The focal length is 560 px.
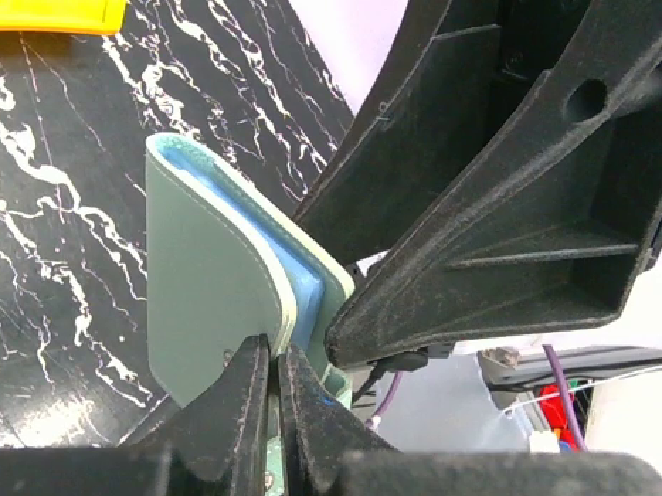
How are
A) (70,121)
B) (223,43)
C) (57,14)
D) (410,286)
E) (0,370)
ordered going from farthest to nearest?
(223,43)
(70,121)
(57,14)
(0,370)
(410,286)

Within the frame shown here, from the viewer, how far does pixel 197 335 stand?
16.5 cm

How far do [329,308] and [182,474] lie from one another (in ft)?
0.36

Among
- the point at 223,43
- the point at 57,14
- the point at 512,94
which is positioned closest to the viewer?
the point at 512,94

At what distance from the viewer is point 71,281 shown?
0.36 meters

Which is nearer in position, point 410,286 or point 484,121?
point 410,286

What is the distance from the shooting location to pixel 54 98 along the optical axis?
389 mm

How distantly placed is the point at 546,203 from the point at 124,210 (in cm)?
33.4

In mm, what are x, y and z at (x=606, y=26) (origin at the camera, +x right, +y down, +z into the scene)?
(55, -45, 121)

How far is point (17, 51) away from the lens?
377mm

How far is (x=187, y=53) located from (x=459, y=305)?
436mm

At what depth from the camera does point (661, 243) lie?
0.526ft

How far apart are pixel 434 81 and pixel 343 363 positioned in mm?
85

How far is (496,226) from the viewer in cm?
13.9

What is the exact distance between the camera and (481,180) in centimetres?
13.1

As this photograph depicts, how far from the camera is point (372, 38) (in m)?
0.66

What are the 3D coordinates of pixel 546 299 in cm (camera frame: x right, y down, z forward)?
(5.9, 1.5, 15.9)

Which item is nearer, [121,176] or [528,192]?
[528,192]

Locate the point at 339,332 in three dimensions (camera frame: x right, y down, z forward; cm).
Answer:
(0.2, 2.1, 13.5)

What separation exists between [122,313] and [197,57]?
0.26 metres

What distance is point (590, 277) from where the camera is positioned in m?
0.16

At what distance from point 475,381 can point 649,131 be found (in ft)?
2.11

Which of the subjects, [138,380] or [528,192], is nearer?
[528,192]
